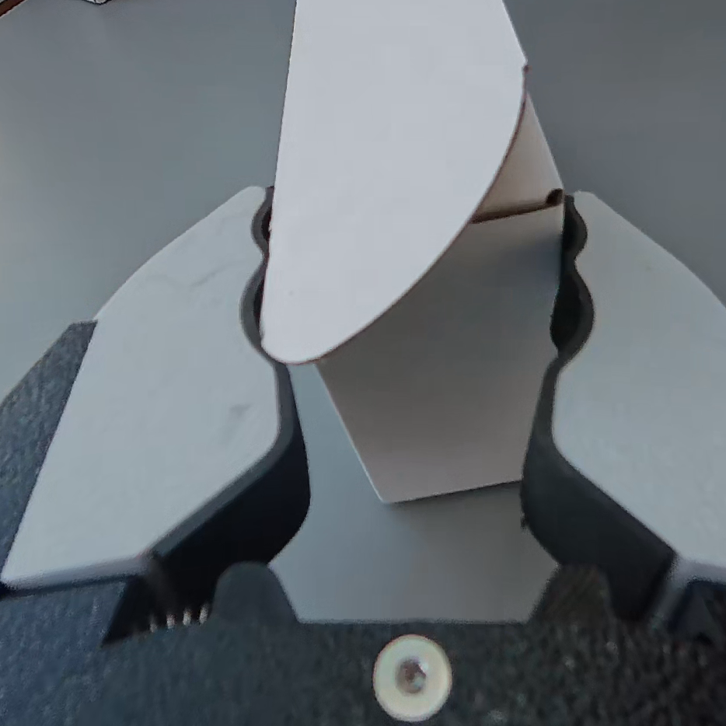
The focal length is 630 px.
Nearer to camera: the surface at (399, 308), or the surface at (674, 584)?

the surface at (674, 584)

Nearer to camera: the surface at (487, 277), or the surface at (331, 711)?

the surface at (331, 711)

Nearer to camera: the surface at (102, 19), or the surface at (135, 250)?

the surface at (135, 250)

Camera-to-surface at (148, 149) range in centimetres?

31.7 centimetres

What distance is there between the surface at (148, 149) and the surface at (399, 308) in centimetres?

25.2 centimetres

